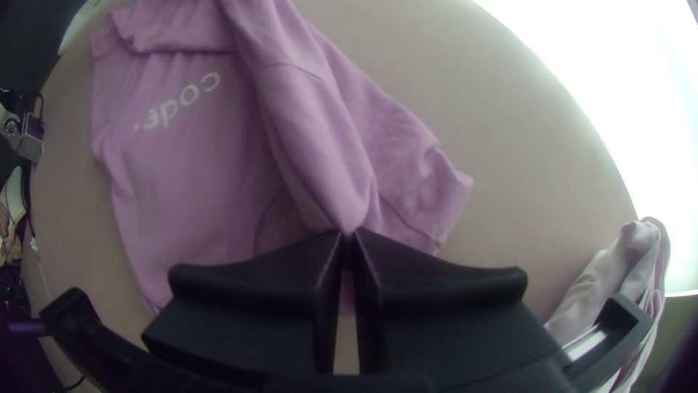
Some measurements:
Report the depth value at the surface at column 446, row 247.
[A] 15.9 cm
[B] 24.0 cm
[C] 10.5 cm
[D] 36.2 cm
[A]
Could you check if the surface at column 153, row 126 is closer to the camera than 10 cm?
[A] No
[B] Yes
[A]
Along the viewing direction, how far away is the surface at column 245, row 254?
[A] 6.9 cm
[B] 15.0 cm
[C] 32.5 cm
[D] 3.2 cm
[B]
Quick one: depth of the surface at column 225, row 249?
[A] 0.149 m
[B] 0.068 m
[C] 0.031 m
[A]
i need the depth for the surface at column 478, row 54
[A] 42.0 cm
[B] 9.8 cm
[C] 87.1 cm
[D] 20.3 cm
[D]
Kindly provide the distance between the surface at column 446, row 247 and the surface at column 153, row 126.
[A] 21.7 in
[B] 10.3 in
[B]
